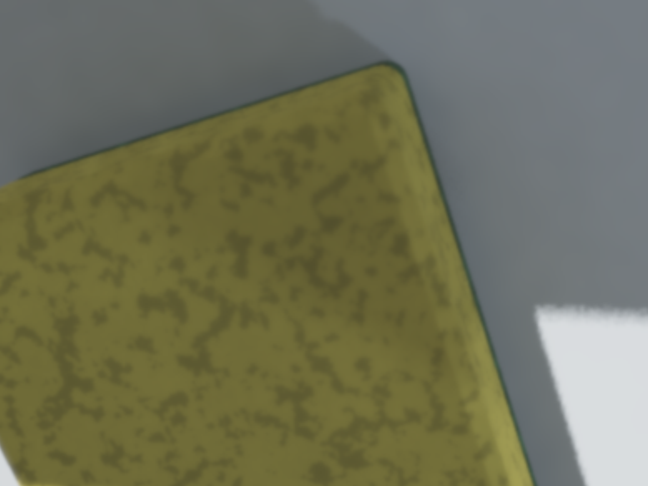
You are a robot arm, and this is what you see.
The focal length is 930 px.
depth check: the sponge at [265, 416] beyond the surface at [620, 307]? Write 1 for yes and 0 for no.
0

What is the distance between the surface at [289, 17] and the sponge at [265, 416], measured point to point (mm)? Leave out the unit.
57

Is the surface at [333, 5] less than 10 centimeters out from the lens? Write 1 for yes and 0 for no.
0

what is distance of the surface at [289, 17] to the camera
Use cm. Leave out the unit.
13.6

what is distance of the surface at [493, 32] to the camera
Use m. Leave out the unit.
0.132

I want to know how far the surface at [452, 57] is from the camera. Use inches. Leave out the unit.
5.3

